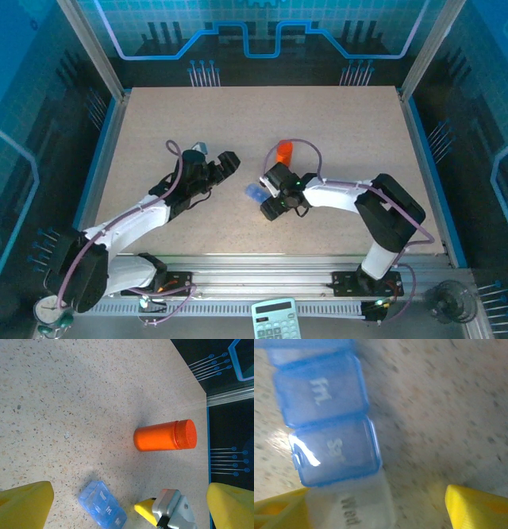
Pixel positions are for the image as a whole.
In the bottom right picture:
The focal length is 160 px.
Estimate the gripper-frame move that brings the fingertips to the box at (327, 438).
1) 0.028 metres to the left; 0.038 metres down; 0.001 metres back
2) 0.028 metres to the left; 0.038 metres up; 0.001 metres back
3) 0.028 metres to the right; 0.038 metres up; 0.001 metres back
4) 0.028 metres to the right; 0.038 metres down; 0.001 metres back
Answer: 2) 0.028 metres to the left; 0.038 metres up; 0.001 metres back
